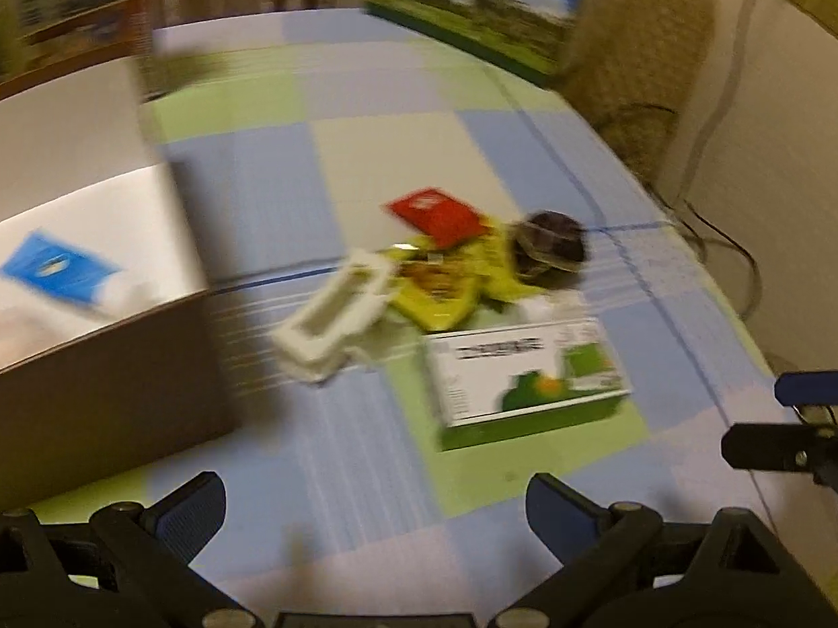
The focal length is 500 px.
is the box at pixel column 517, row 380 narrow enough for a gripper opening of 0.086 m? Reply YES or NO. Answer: YES.
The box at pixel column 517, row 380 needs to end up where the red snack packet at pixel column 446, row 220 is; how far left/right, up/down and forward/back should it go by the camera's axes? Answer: 0.027 m left, then 0.103 m up, then 0.067 m forward.
